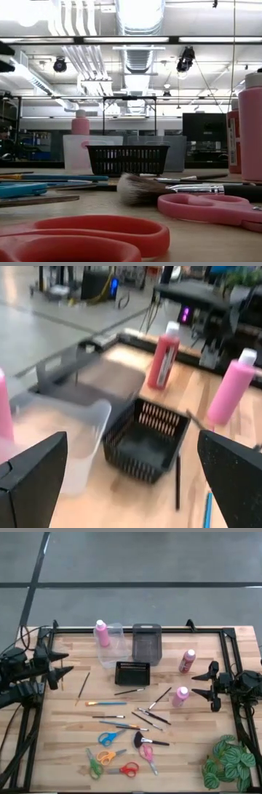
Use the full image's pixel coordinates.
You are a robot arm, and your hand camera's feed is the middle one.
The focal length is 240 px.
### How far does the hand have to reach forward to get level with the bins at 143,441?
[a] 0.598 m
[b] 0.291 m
b

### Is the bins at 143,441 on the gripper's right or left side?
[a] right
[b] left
a

